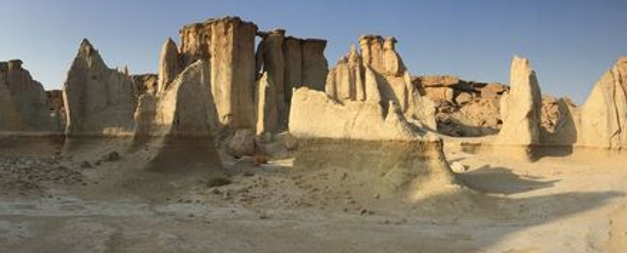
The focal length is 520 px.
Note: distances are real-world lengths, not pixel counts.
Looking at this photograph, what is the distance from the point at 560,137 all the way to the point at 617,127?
214cm

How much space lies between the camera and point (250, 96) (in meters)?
32.9

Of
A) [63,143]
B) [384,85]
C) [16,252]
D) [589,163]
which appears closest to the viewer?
[16,252]

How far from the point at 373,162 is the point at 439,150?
1.46 meters

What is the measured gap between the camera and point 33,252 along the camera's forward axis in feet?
20.0

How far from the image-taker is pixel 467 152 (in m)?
23.6

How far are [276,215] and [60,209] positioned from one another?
3875mm

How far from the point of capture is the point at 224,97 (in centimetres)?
3183

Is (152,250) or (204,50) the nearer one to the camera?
(152,250)

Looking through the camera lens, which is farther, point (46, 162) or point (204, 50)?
point (204, 50)

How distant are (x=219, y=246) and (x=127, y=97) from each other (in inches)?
479

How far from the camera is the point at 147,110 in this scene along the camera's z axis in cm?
1469

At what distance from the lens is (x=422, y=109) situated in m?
27.5

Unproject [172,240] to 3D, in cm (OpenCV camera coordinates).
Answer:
(-187, 150, 686)

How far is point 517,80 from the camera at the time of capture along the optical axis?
2165 cm

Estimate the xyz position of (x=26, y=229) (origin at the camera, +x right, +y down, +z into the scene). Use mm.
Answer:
(-4000, 1431, 7191)

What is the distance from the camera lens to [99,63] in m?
17.3

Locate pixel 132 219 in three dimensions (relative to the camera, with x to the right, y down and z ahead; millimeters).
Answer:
(-2957, 1510, 8457)

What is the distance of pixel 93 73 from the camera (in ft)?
56.2

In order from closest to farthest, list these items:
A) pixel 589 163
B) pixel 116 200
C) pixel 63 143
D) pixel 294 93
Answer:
pixel 116 200, pixel 294 93, pixel 63 143, pixel 589 163

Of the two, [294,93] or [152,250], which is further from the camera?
[294,93]

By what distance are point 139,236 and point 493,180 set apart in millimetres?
11329

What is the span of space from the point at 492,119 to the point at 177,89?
31.3 meters
